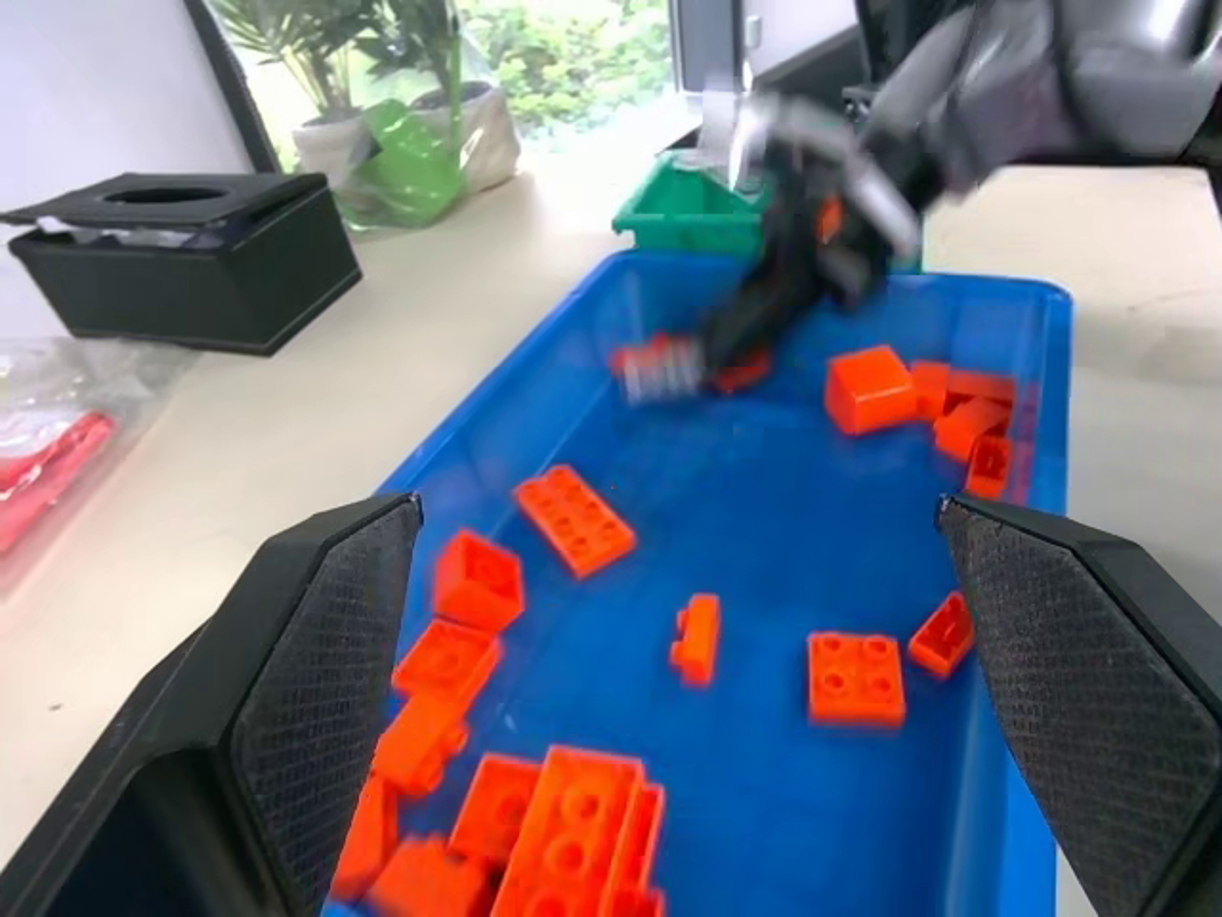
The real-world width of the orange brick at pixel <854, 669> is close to 1.1 inches.
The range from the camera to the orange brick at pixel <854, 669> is 9.7 inches.
